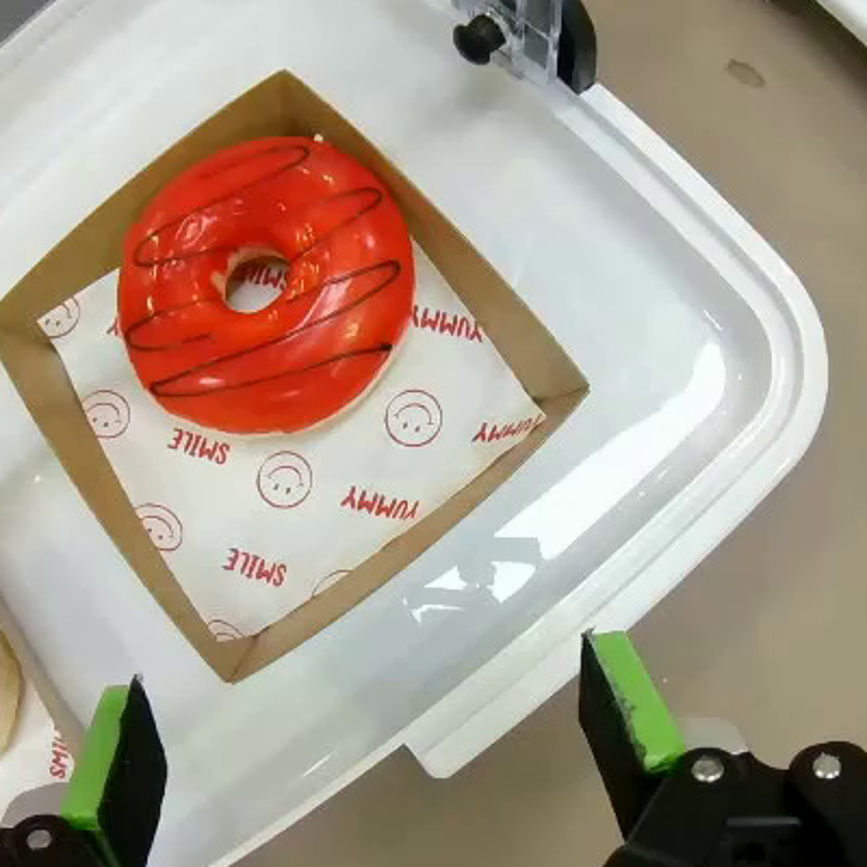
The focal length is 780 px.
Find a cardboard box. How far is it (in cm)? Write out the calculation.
Pixel: (282, 105)
Opposite edges: (98, 515), (448, 223)
Apparent size = √((448 - 98)² + (515 - 223)²) = 456 px
True size ≈ 13.6 cm
Depth = focal length × true size / apparent size = 780 × 13.6 / 456 = 23.3 cm
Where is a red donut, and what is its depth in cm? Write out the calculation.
Pixel: (278, 369)
Opposite edges: (120, 285), (412, 285)
Apparent size = 412 - 120 = 292 px
True size ≈ 8.8 cm
Depth = focal length × true size / apparent size = 780 × 8.8 / 292 = 23.5 cm
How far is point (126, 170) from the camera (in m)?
0.277
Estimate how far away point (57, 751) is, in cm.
24.6
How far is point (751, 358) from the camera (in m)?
0.218
